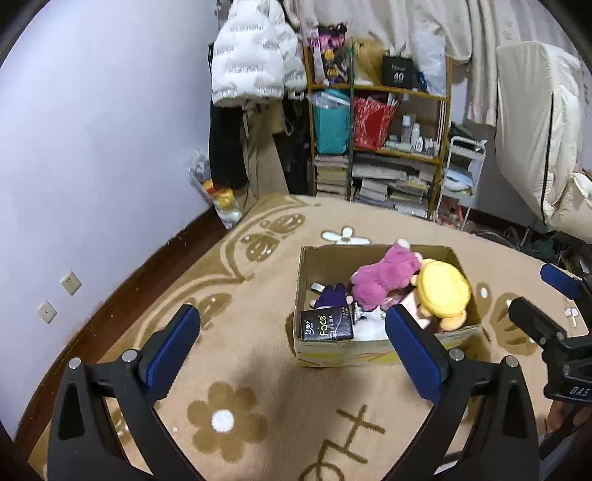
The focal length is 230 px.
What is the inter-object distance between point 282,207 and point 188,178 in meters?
0.78

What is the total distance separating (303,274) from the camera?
327 millimetres

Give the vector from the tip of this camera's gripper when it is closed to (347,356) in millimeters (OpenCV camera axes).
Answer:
(67, 107, 120)

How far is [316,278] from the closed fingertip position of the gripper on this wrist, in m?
0.24

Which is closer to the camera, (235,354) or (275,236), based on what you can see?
(235,354)

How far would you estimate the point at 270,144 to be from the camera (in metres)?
1.10

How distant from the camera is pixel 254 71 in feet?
2.23

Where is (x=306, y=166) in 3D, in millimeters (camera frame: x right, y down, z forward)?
(75, -419, 1229)

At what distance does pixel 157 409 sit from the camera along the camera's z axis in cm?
22.8

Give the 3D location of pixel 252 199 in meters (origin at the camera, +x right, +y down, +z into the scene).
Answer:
(-0.228, -0.241, 1.270)

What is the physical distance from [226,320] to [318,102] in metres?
0.99

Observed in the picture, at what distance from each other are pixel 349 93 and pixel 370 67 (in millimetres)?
185

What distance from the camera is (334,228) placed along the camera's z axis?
21.25 inches

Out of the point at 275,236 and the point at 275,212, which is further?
the point at 275,212

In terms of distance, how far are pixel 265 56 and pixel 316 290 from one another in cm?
85.8

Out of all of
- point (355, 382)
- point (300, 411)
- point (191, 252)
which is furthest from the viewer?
point (191, 252)

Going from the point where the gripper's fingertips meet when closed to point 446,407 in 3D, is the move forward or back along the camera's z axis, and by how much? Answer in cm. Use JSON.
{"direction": "back", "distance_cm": 8.9}

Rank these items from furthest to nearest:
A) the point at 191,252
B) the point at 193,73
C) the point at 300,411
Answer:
the point at 191,252, the point at 193,73, the point at 300,411

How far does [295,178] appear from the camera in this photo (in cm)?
127.3

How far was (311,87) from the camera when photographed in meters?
0.92

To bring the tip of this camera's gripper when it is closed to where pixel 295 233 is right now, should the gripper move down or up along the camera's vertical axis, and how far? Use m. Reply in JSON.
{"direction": "up", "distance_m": 0.054}

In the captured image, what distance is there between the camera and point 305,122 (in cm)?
116.3

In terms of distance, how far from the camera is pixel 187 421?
0.22 m

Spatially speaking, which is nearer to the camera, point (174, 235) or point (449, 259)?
point (449, 259)

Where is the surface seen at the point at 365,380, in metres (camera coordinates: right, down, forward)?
(0.103, 0.199, 0.271)

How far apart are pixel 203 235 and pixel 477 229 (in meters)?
1.75

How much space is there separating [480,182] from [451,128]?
0.51 meters
